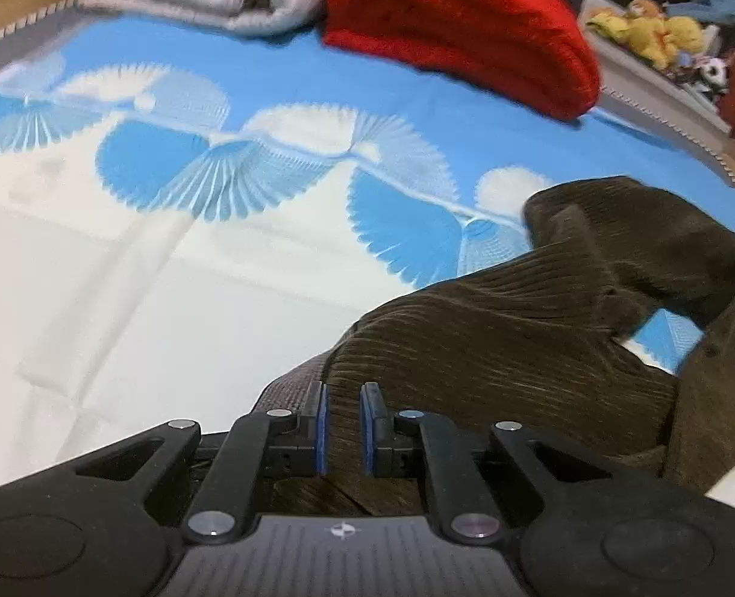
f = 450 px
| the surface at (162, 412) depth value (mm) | 262 |
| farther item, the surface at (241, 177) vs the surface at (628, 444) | surface at (241, 177) |
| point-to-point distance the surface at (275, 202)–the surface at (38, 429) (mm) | 296 |
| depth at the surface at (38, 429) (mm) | 223 |
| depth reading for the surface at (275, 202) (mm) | 423 |
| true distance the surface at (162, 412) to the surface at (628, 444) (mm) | 367 |
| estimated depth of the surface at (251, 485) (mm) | 70 |
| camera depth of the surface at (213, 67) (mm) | 603 |
